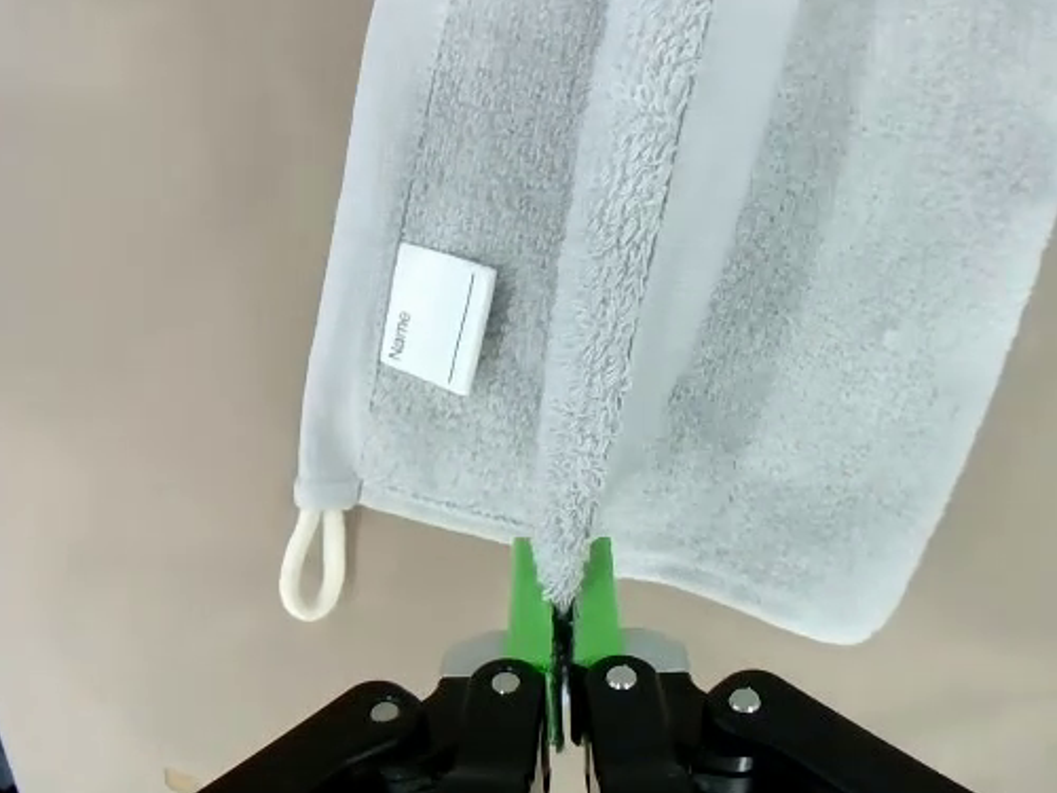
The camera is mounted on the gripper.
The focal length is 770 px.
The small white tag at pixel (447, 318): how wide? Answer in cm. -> 2.4 cm
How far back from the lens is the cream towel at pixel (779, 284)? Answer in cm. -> 17.7 cm
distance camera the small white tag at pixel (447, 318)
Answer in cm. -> 18.2 cm
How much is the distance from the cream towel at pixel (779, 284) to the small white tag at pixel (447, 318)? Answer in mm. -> 80 mm
